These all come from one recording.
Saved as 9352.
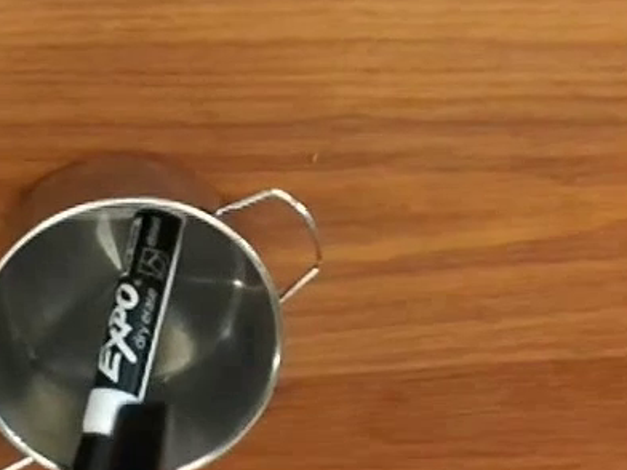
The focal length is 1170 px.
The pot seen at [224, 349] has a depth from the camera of 416 millimeters.
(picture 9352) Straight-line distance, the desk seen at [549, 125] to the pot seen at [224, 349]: 141 millimeters.
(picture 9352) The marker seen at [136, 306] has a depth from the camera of 370 millimeters.
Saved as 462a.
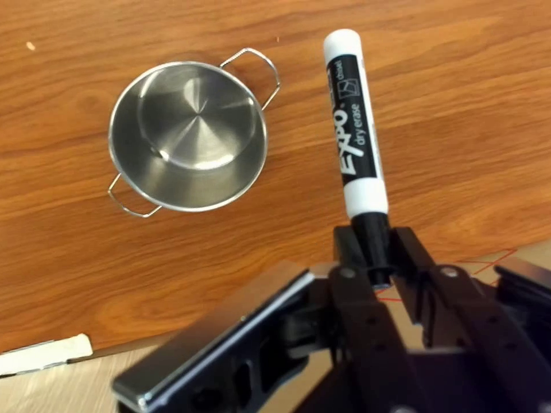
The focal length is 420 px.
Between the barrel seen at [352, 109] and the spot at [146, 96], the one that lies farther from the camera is the spot at [146, 96].
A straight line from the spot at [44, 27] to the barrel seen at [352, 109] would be 231 millimeters long.
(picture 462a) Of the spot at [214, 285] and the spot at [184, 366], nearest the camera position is the spot at [184, 366].
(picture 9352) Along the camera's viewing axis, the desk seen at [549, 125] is 425 millimeters out.
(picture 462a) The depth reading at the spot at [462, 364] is 92 millimeters.
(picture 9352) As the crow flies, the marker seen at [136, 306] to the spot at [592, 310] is 182 millimeters.
